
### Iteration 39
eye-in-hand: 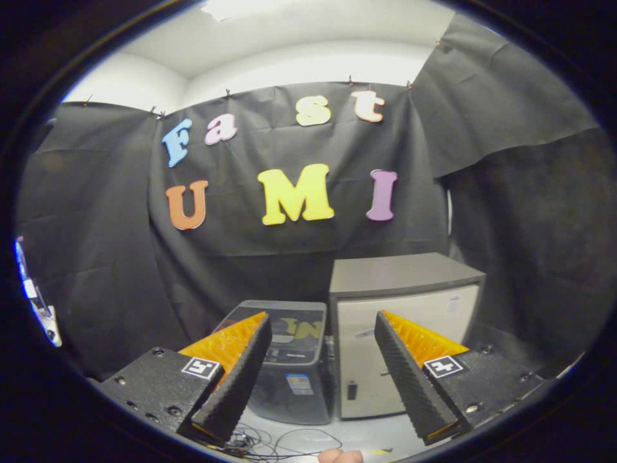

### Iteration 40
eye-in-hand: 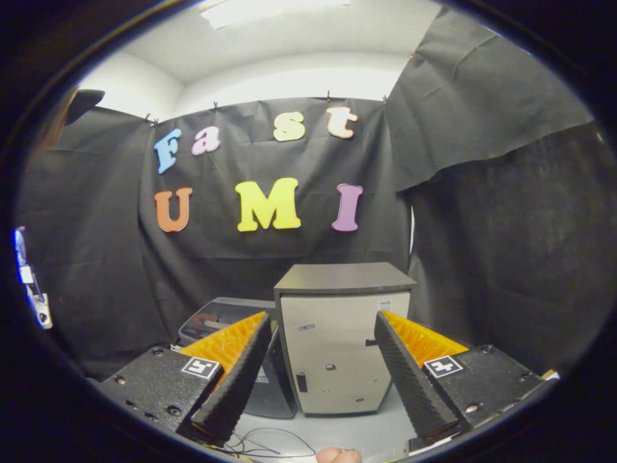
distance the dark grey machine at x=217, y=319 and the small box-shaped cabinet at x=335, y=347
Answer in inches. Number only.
19.7
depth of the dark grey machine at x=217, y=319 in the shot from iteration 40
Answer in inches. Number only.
28.8
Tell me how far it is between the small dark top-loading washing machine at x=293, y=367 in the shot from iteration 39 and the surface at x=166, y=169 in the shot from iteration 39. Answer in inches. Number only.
62.0
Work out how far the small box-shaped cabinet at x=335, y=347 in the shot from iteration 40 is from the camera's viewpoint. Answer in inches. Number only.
21.6
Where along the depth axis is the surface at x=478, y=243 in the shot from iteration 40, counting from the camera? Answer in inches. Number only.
21.6
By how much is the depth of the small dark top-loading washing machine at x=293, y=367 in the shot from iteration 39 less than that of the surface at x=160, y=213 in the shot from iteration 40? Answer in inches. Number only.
28.9
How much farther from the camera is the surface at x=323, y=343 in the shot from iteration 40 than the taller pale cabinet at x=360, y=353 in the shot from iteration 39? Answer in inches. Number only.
3.5
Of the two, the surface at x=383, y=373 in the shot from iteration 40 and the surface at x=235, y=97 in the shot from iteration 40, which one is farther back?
surface at x=235, y=97 in the shot from iteration 40
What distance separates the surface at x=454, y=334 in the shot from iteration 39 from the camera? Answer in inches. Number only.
15.7
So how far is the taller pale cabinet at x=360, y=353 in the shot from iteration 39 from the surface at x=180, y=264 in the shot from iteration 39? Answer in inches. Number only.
47.9
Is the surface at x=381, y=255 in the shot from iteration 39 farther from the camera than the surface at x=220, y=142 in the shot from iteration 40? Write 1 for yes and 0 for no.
0
